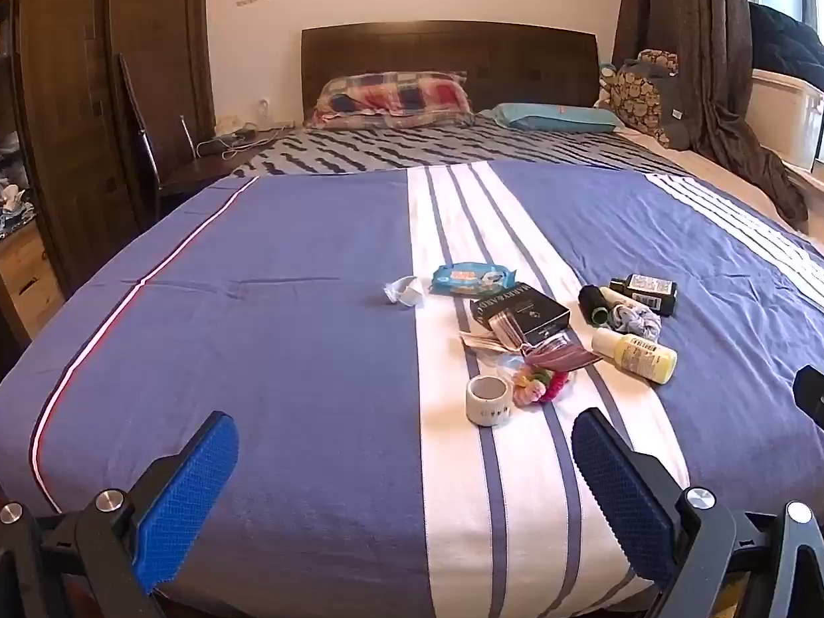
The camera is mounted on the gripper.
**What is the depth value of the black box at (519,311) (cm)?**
The camera sees the black box at (519,311) at a depth of 39.1 centimetres.

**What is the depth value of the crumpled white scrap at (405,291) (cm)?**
The crumpled white scrap at (405,291) sits 43.7 centimetres from the camera.

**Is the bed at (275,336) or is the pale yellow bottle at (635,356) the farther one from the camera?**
Looking at the bed at (275,336) and the pale yellow bottle at (635,356), the one further back is the bed.

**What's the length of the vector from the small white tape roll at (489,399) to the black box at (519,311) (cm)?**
Straight-line distance, the small white tape roll at (489,399) to the black box at (519,311): 13.4 centimetres.

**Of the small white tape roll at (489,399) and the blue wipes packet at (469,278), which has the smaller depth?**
Between the small white tape roll at (489,399) and the blue wipes packet at (469,278), the lens is nearest to the small white tape roll.

